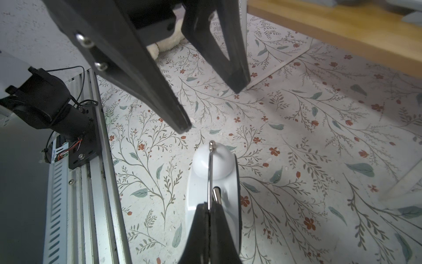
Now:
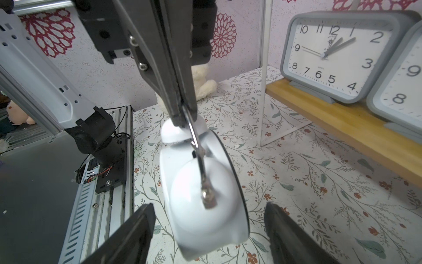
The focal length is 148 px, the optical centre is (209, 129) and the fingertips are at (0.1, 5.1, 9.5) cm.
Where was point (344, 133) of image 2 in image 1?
[351, 39]
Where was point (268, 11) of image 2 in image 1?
out of view
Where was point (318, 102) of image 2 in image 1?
[316, 8]
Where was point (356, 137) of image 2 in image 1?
[367, 41]
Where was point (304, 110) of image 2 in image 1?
[299, 21]
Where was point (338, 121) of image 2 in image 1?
[342, 26]
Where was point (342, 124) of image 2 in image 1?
[348, 29]
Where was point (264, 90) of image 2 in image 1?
[245, 9]
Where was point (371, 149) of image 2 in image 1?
[387, 51]
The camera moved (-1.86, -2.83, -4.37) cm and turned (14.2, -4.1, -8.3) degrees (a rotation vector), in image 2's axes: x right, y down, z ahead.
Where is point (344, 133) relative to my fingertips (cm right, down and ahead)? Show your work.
In image 1: (351, 39)
Lens distortion: small, but non-square pixels can throw off triangulation
Estimated depth ≈ 18.6 cm
Right of the camera = (x − centre x) × depth / focal length = (344 − 209) × 18.6 / 148 = 17.0 cm
Down from the camera = (y − centre y) × depth / focal length = (133 − 129) × 18.6 / 148 = 0.5 cm
Offset = (right, down, depth) − fingertips = (17.0, 0.5, 18.6) − (0.1, 5.1, 9.5) = (16.9, -4.6, 9.1) cm
Between the fingers? no
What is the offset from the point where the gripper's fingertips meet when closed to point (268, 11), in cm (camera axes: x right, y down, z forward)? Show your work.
In image 1: out of view, so can't triangulate
Estimated depth ≈ 22.4 cm
Right of the camera ≈ 9.0 cm
Down from the camera ≈ -16.7 cm
Offset = (right, down, depth) − fingertips = (9.0, -16.7, 22.4) − (0.1, 5.1, 9.5) = (8.9, -21.8, 12.9) cm
Between the fingers? no
